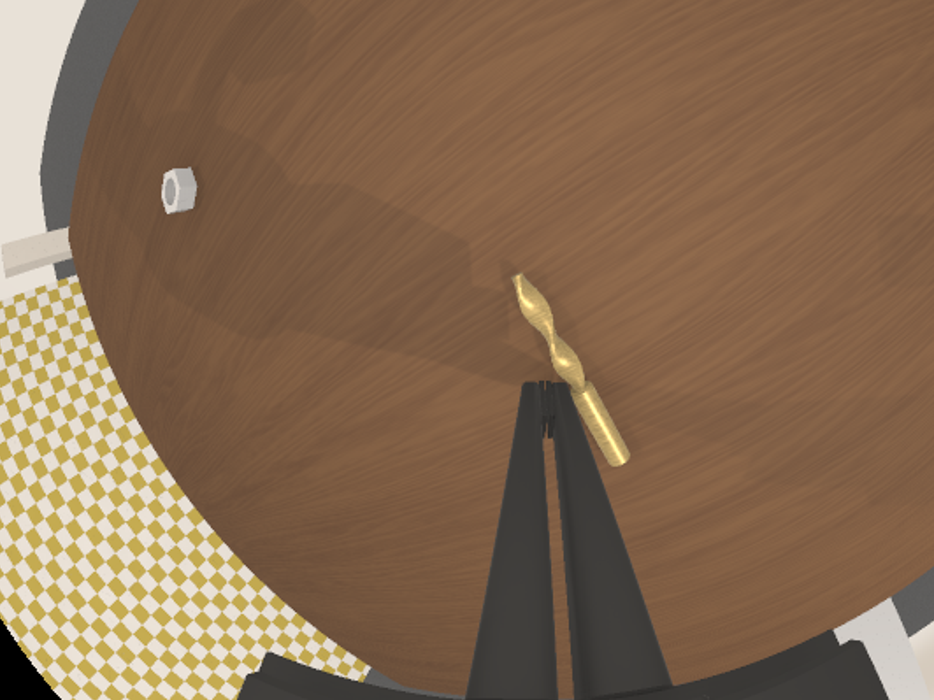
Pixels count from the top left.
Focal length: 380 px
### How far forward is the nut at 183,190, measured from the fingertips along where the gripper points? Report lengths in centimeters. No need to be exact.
About 4 cm

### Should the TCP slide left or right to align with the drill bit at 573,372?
Right

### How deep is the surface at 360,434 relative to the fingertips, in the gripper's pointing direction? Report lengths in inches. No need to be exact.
About 1 in

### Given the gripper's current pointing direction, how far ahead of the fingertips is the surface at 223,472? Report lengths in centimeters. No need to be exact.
About 5 cm

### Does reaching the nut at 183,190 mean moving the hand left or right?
Left

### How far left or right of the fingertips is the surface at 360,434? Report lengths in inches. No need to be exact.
Left 4 in

